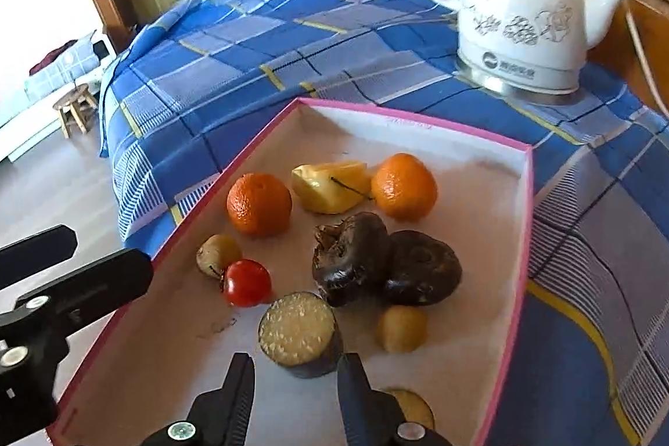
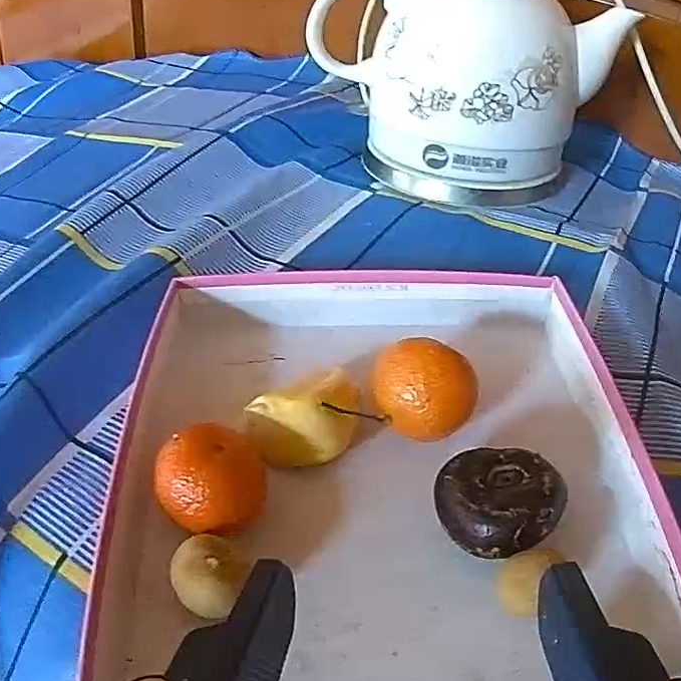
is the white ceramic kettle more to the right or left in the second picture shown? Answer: right
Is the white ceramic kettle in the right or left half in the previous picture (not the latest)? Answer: right
